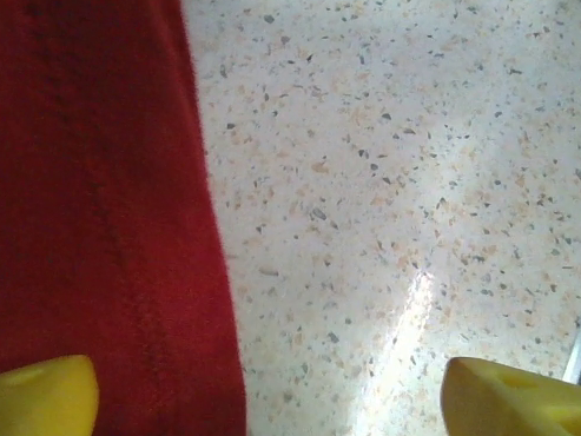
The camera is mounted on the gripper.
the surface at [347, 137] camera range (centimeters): 16.7
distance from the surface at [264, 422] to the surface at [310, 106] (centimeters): 10.7
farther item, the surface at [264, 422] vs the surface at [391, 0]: surface at [391, 0]
